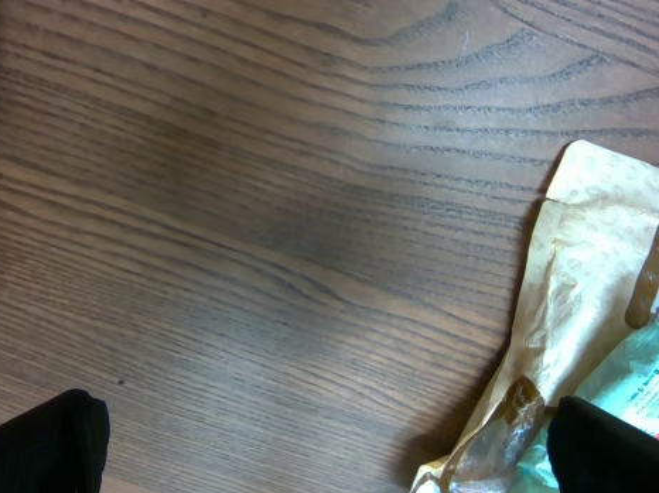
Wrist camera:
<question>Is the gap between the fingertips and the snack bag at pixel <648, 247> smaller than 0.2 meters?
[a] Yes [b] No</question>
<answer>a</answer>
